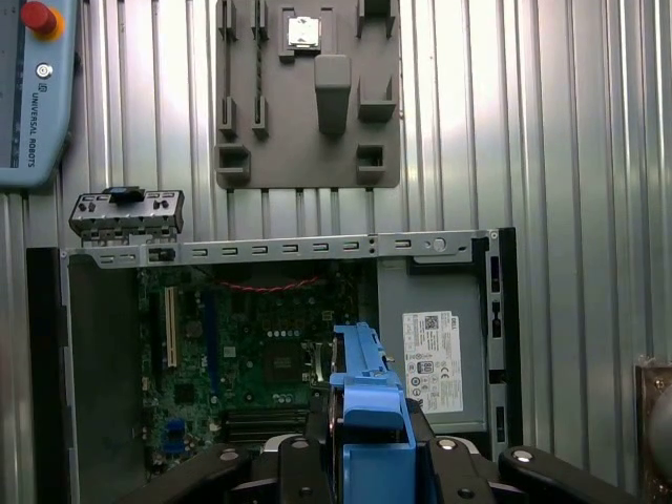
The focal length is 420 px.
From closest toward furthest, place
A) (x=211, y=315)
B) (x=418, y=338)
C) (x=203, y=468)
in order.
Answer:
(x=203, y=468) → (x=418, y=338) → (x=211, y=315)

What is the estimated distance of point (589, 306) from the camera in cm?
47.6

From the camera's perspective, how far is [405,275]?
0.316 m

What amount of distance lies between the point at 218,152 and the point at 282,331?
0.201 m

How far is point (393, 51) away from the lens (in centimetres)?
47.0

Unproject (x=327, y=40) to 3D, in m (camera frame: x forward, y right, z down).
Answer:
(0.458, -0.010, -0.241)

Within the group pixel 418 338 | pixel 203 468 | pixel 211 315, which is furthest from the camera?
pixel 211 315

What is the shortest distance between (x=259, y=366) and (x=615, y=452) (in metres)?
0.422

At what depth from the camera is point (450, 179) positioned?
47.7cm

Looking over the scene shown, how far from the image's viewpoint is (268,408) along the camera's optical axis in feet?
1.500

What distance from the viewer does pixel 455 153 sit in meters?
0.477

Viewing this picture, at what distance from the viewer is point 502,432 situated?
308mm

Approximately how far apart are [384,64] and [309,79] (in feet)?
0.287

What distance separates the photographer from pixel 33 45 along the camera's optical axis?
0.440m

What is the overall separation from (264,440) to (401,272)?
0.266 meters

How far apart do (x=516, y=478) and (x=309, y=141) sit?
0.419 metres

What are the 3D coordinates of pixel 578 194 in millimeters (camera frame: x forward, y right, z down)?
(477, 280, -73)

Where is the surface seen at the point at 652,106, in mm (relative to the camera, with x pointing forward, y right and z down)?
(478, 369, -176)

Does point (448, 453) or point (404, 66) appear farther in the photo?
point (404, 66)

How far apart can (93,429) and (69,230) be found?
0.246 metres

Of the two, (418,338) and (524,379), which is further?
(524,379)

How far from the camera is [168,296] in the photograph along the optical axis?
44.8cm

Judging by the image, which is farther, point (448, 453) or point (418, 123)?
point (418, 123)
